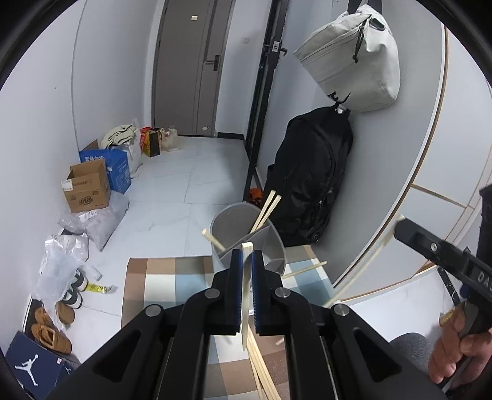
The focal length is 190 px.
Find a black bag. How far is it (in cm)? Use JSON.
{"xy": [306, 172], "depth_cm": 45.0}
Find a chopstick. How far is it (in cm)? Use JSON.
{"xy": [272, 192], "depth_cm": 29.2}
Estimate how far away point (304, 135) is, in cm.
45.8
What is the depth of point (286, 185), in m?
0.52
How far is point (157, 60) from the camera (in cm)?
159.7
